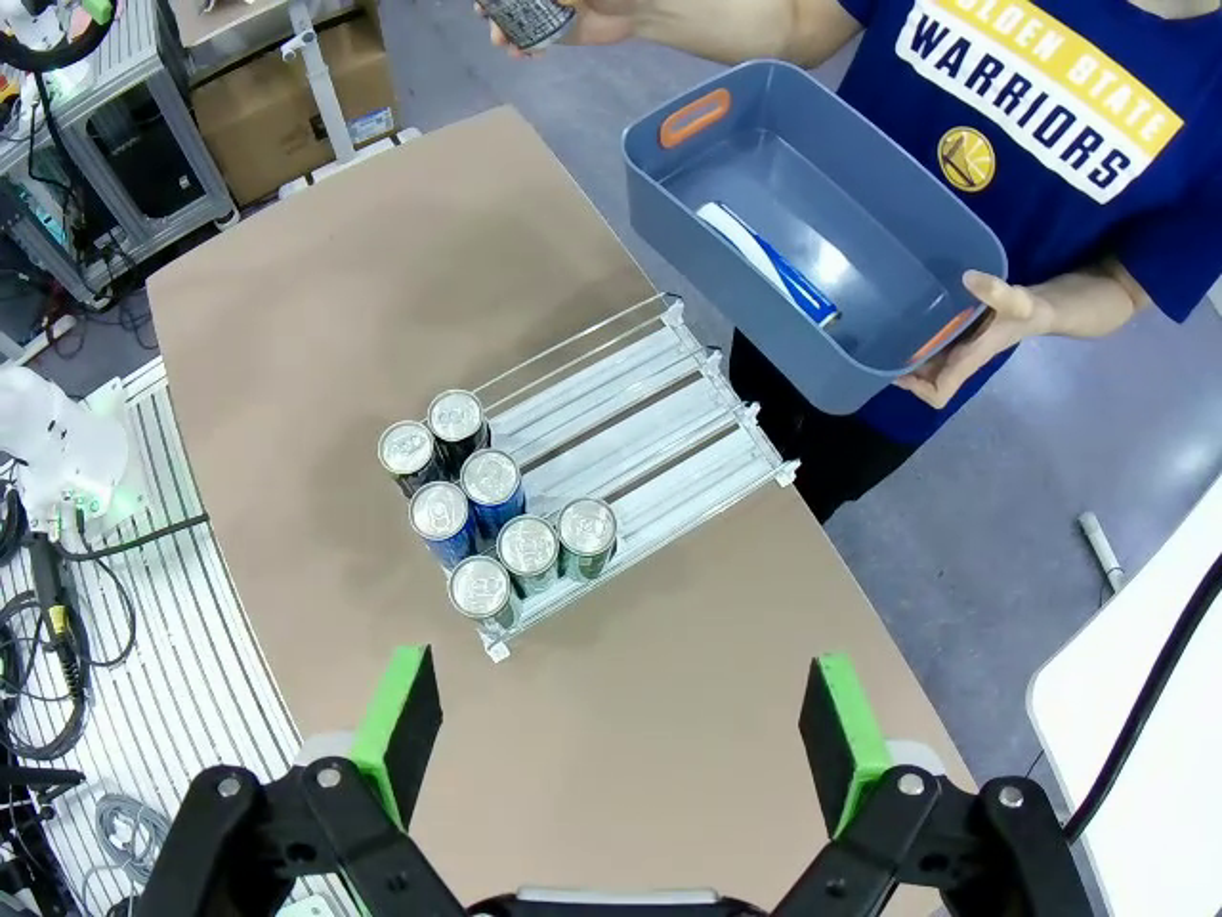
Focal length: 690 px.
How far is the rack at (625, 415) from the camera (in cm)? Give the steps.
Physical size ≈ 26.1 cm
Edge pixels: (522, 363), (643, 558)
Size in the image = √((643 - 522)² + (558 - 363)²) = 229 px
Distance = focal length · physical size / size in the image = 690 · 26.1 / 229 = 78.6 cm
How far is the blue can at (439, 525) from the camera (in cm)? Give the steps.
Physical size ≈ 4.7 cm
Edge pixels: (422, 537), (468, 507)
Size in the image = √((468 - 422)² + (537 - 507)²) = 55 px
Distance = focal length · physical size / size in the image = 690 · 4.7 / 55 = 59.0 cm
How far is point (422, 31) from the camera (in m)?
2.14
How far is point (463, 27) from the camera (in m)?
2.16
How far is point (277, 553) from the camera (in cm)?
69.2
